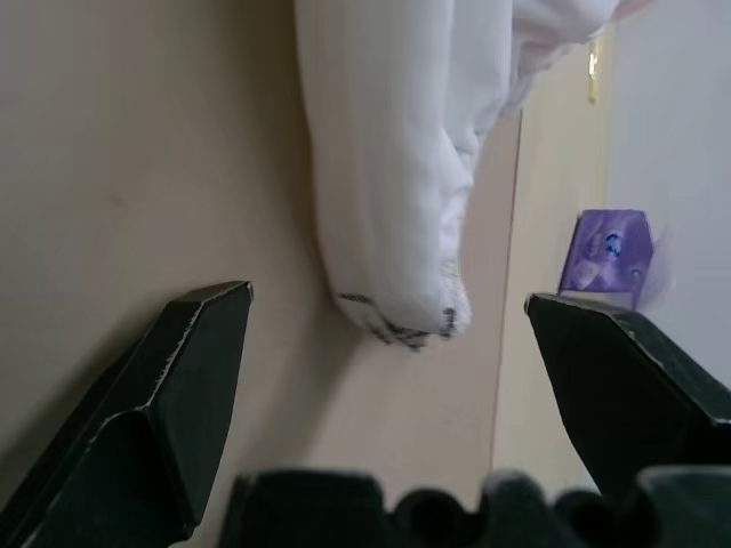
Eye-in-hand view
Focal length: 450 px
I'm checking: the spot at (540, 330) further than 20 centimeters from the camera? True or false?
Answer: False.
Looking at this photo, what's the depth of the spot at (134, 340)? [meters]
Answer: Around 0.080 meters.
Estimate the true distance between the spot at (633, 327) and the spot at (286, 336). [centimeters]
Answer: It comes to 7.3 centimeters.
